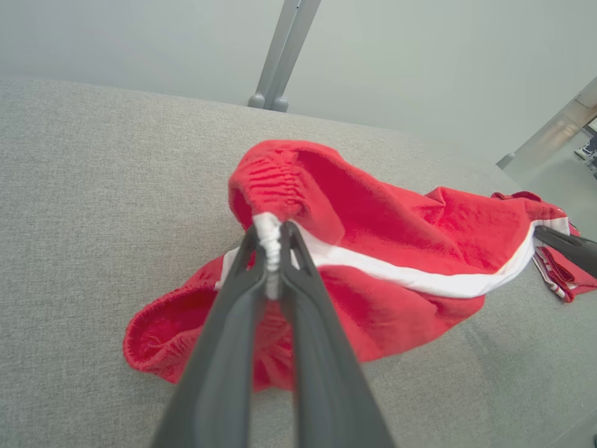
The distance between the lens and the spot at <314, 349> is 6.5 centimetres.
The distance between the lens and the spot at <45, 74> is 52.1 centimetres.
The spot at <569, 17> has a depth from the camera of 84.0 centimetres.
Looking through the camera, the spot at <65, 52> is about 51.0 centimetres away.
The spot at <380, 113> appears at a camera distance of 91.3 centimetres.
